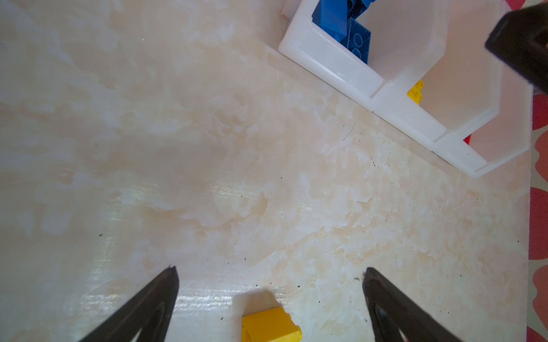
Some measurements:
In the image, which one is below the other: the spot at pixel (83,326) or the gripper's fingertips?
In the image, the spot at pixel (83,326) is below the gripper's fingertips.
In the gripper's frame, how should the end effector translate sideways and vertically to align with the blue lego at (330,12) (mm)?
In the gripper frame, pointing the fingers straight at the blue lego at (330,12) calls for a shift of 57 millimeters to the right and 127 millimeters up.
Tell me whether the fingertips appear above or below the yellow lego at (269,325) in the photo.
The fingertips appear above the yellow lego at (269,325) in the photo.
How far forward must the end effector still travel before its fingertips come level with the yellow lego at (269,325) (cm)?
The forward distance from the fingertips along the gripper's axis to the yellow lego at (269,325) is 2.5 centimeters.
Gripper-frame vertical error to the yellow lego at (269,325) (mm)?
The TCP, moving up or down in the tool frame to center on the yellow lego at (269,325), needs to go 93 millimeters down.
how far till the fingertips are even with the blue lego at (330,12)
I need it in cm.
Along the gripper's pointing direction, the blue lego at (330,12) lies ahead of the fingertips by 15.2 centimeters.
